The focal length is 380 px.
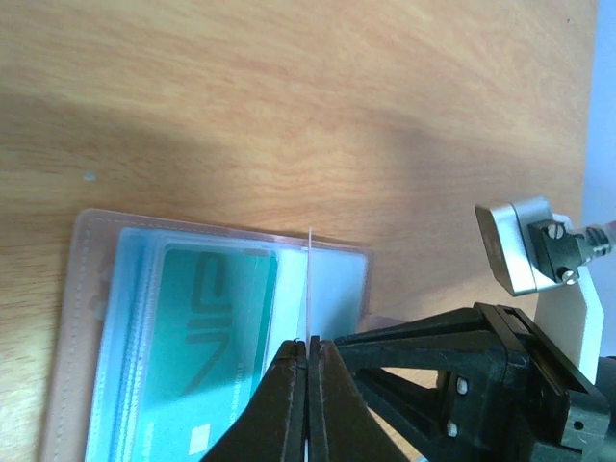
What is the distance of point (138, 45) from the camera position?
0.448ft

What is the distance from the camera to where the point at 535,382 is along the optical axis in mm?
150

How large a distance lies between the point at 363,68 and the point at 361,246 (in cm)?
10.4

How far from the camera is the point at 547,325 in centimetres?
17.6

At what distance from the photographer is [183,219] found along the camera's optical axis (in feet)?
0.50

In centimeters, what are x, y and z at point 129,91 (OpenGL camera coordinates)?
(-6.4, 4.9, -13.6)

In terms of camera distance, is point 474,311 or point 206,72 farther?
point 474,311

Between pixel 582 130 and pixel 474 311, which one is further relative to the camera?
pixel 582 130

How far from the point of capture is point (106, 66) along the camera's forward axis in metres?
0.13

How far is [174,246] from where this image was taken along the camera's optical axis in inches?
5.52

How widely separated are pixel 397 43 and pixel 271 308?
0.18m

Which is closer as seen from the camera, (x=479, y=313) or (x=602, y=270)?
(x=479, y=313)

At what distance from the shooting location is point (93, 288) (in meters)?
0.13

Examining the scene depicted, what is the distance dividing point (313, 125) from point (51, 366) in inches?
5.92

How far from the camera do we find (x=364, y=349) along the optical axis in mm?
181

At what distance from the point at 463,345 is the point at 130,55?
0.578 ft

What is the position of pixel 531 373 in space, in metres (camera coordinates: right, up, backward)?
(0.093, -0.060, -0.153)

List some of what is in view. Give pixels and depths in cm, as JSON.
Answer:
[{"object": "holder", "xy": [72, 318], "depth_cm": 12.8}, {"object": "greenish-teal credit card", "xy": [207, 338], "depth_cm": 14.9}]
